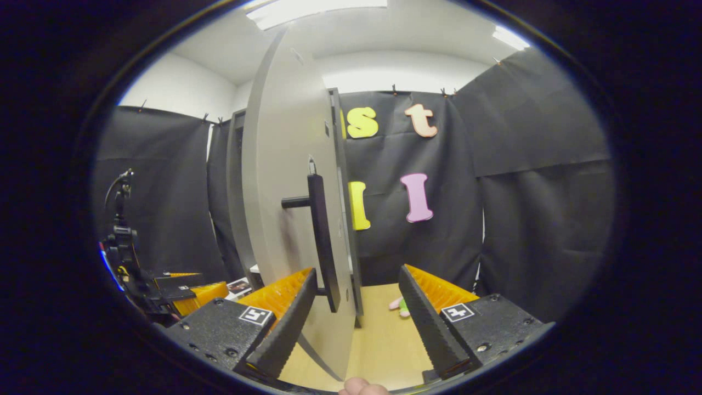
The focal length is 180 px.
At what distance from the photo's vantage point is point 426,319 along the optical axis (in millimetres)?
74

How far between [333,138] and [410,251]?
2.764 ft

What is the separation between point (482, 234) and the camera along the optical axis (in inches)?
35.74

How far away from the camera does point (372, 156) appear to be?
1.03m

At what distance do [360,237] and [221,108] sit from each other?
170.5 centimetres

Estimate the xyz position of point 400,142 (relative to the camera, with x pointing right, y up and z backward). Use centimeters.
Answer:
(29.5, 41.0, -99.8)

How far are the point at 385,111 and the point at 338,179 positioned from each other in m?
0.86

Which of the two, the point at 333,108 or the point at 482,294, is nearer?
the point at 333,108

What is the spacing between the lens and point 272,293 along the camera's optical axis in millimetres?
97

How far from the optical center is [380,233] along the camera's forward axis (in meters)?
1.00

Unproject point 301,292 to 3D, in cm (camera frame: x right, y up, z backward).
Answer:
(-3.7, -7.4, -10.8)

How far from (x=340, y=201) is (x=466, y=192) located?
2.799 ft

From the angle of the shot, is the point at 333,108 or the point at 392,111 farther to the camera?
the point at 392,111

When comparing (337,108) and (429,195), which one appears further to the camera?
(429,195)

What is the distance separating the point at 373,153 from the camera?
3.364ft

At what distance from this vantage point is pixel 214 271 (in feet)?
2.67

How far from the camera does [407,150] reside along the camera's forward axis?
99.0 centimetres
